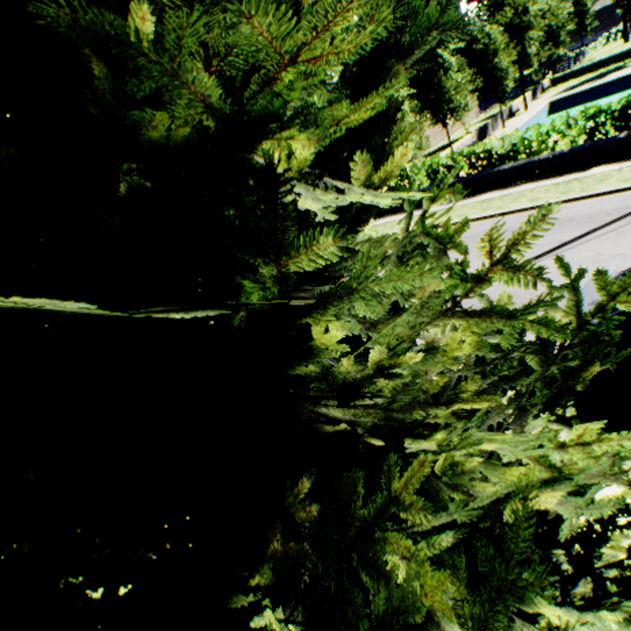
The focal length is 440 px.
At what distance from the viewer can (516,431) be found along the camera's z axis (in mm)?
2425

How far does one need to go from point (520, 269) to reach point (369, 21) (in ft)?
4.16

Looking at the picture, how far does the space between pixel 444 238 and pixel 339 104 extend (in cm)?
149

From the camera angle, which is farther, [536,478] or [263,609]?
[536,478]

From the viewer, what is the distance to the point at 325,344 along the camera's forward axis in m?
1.55

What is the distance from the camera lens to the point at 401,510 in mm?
1160

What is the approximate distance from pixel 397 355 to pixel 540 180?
56.5ft

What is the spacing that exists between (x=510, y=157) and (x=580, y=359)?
17936 millimetres

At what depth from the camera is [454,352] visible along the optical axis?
2.14m

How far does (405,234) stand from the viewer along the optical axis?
2857 mm

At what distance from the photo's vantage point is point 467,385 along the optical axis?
2.19 metres

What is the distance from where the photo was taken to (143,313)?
1053 millimetres

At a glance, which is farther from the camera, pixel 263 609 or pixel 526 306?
pixel 526 306

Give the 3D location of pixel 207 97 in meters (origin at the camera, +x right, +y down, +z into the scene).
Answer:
(-0.26, -0.54, 1.17)

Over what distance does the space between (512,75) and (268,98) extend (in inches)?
1353

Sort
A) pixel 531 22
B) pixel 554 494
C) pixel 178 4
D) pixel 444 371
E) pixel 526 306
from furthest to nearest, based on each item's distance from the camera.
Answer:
pixel 531 22
pixel 444 371
pixel 526 306
pixel 554 494
pixel 178 4

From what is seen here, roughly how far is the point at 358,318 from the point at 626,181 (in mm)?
13948

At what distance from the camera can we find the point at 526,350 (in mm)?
2581

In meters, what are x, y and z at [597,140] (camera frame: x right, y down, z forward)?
(9.90, -6.04, 15.21)

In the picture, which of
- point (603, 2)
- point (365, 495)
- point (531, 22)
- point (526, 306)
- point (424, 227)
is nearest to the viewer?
point (526, 306)

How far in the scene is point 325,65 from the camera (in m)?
1.16

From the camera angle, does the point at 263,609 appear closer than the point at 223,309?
No

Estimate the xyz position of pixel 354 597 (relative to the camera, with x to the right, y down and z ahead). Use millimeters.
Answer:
(120, 875, 1262)
